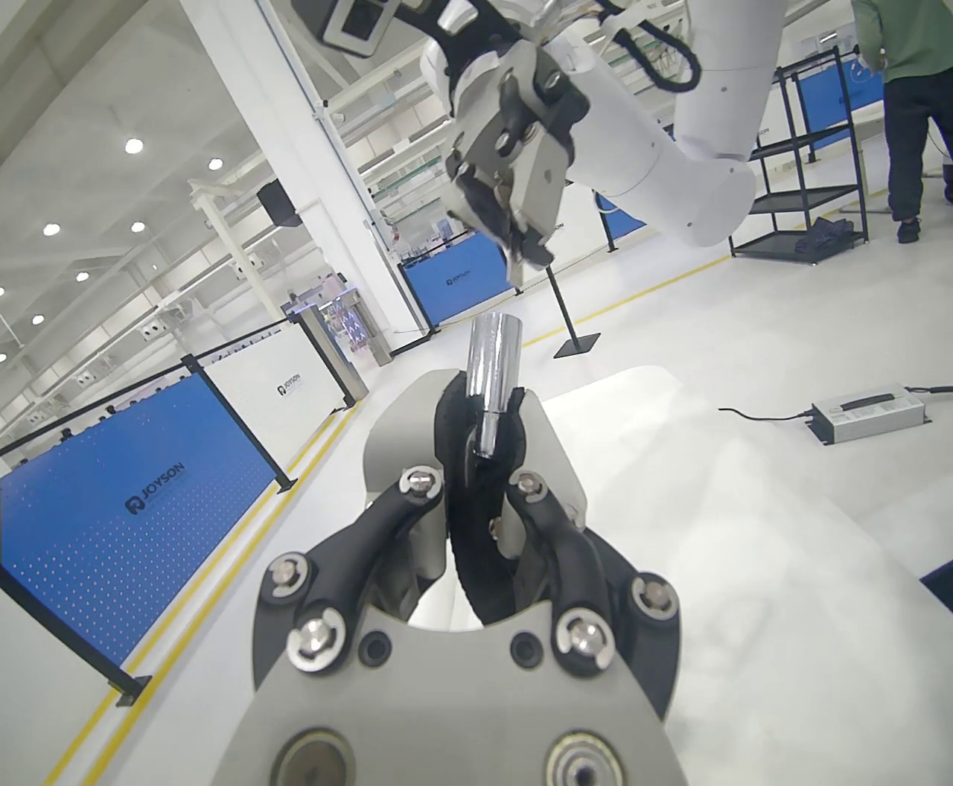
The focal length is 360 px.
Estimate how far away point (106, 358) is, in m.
4.814
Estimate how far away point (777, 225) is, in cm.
268.6
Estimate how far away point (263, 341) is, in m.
3.156
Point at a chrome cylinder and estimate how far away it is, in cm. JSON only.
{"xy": [494, 334], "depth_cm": 12.7}
